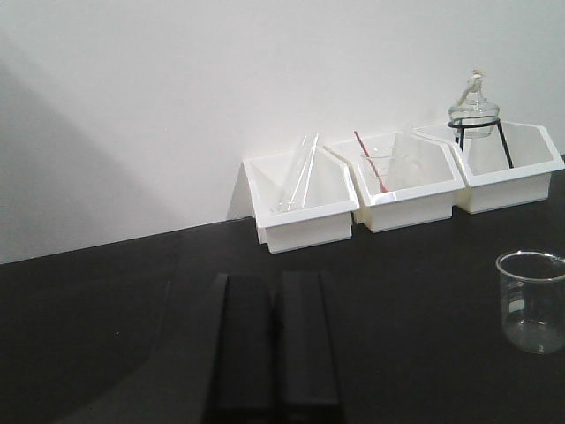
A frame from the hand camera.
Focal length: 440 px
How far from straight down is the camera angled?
71 degrees.
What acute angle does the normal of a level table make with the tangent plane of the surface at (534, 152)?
10 degrees.
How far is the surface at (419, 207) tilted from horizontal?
81 degrees.
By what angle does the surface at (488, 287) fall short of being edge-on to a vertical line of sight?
90 degrees.
